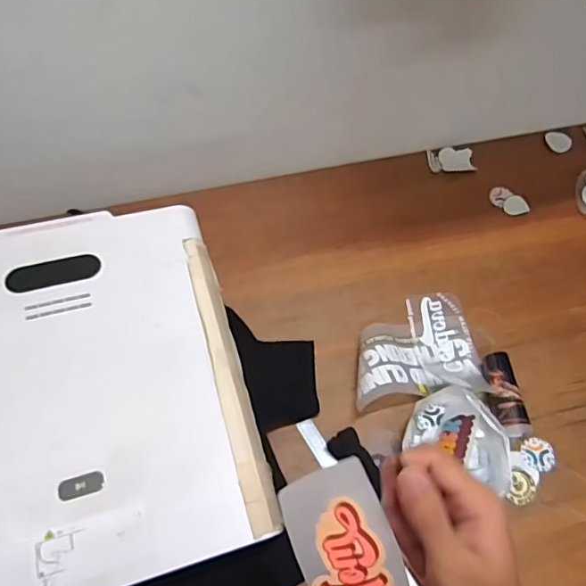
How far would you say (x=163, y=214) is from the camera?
790mm

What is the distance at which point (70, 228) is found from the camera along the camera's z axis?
30.86 inches

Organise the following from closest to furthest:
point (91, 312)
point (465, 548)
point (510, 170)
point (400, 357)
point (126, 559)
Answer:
point (465, 548) → point (126, 559) → point (91, 312) → point (400, 357) → point (510, 170)

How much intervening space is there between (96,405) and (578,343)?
2.688 ft

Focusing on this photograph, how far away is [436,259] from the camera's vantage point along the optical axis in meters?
0.985

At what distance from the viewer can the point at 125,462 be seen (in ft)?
1.947

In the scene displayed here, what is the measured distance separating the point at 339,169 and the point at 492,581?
3.431 feet

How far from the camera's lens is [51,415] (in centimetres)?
62.6

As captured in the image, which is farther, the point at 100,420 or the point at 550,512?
the point at 550,512

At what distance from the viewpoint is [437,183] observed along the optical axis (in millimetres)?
1095

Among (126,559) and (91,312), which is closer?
(126,559)

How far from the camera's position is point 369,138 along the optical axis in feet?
3.892

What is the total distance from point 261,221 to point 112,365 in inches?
18.81

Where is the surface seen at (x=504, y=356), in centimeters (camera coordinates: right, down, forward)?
(36.5, 10.9, 83.5)

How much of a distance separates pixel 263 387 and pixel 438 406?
0.288 m

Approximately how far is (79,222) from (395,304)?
53.4 centimetres

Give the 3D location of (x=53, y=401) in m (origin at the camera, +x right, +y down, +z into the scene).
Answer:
(-0.291, 0.136, 0.636)

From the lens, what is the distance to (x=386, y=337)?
2.775ft

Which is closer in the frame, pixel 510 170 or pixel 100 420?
pixel 100 420

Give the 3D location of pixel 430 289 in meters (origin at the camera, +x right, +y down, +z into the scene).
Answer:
(0.264, -0.005, 0.949)

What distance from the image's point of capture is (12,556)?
1.756 feet

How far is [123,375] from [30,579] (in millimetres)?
243

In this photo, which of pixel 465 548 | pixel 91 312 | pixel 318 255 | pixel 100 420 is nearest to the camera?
pixel 465 548
